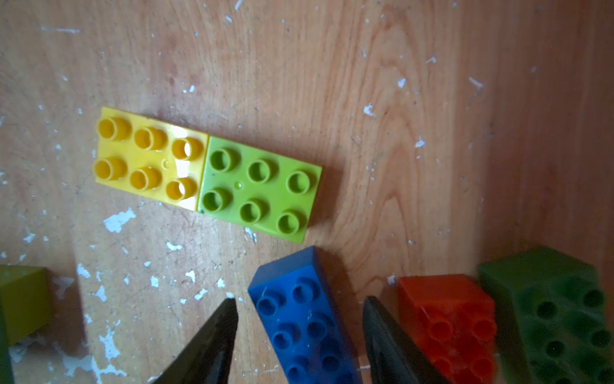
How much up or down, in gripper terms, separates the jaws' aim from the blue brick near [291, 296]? 0.3 in up in the wrist view.
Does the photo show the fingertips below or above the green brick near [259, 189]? The fingertips appear below the green brick near [259, 189] in the photo.
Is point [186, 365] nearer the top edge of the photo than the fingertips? No.
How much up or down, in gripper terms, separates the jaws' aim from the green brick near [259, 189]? 1.8 in up in the wrist view.
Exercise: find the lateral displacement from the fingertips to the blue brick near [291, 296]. That's 0.2 in to the left.
